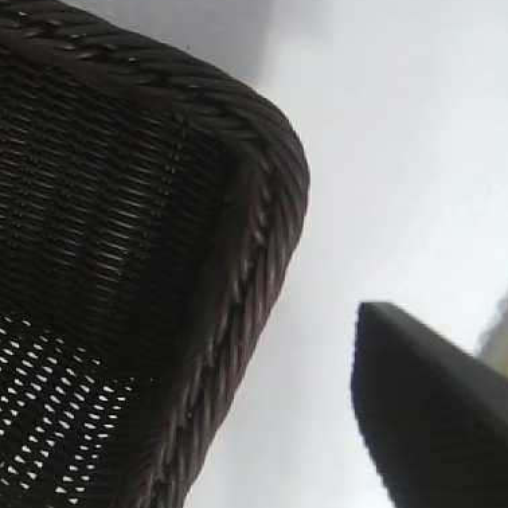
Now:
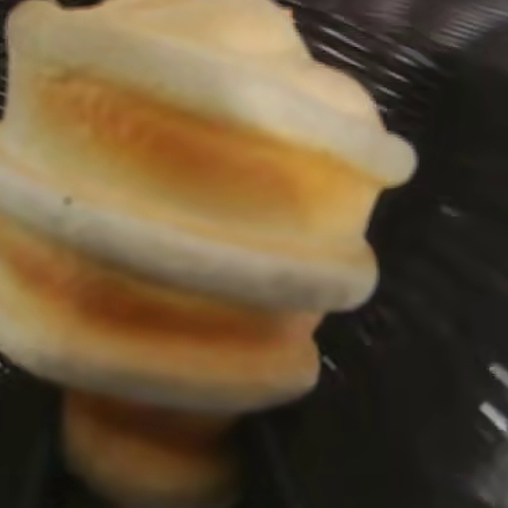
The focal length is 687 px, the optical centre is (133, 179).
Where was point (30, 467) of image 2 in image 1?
on the gripper
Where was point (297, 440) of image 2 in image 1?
on the gripper
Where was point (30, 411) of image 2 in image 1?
on the gripper
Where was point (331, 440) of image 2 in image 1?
on the gripper
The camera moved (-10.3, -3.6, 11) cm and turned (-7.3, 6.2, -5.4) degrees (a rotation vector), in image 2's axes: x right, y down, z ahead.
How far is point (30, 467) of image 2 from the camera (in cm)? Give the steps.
In image 1: it moves with the camera, so can't triangulate
Estimated depth ≈ 7.2 cm
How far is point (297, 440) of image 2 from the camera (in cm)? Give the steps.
In image 1: it moves with the camera, so can't triangulate
Estimated depth ≈ 7.7 cm
